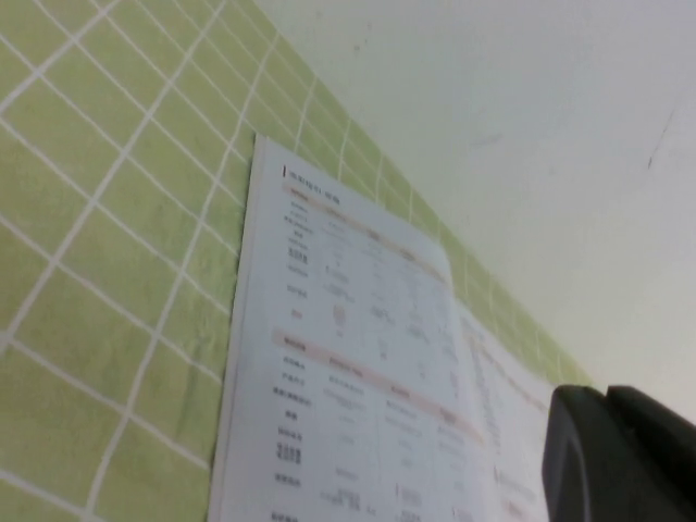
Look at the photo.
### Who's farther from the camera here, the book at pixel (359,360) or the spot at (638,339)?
The spot at (638,339).

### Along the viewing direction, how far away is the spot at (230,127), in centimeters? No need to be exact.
Approx. 41 centimeters.

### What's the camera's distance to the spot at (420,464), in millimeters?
Approx. 369 millimeters.

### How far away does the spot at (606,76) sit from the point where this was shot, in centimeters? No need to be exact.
Approx. 57 centimeters.

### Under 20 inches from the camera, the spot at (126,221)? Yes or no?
Yes.

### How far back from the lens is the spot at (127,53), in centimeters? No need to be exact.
Approx. 36 centimeters.

